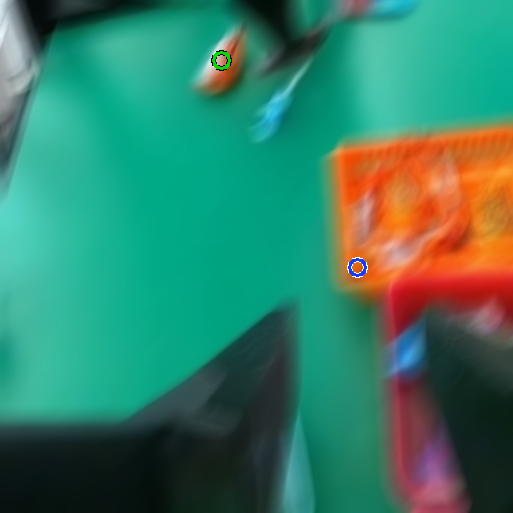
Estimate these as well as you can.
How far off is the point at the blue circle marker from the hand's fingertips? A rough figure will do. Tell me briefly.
The point at the blue circle marker lies roughly 20 centimeters from the fingertips.
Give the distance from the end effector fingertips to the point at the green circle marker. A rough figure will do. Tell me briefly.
Straight-line range from the fingertips to the point at the green circle marker: 43 centimeters.
